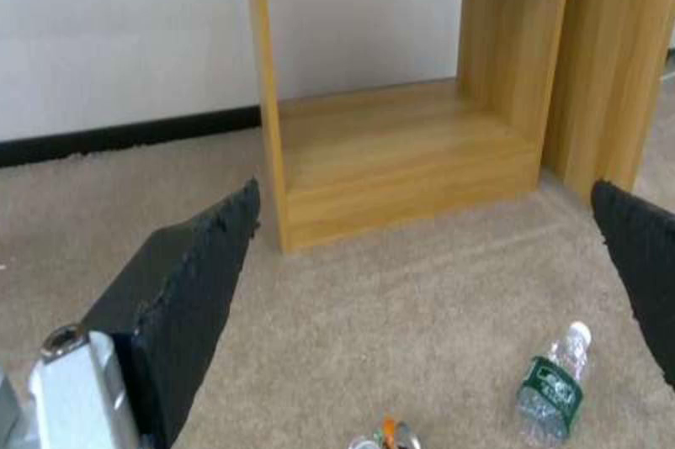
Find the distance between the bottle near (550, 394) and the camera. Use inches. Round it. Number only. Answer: 19
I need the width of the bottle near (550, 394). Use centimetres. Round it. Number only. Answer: 6
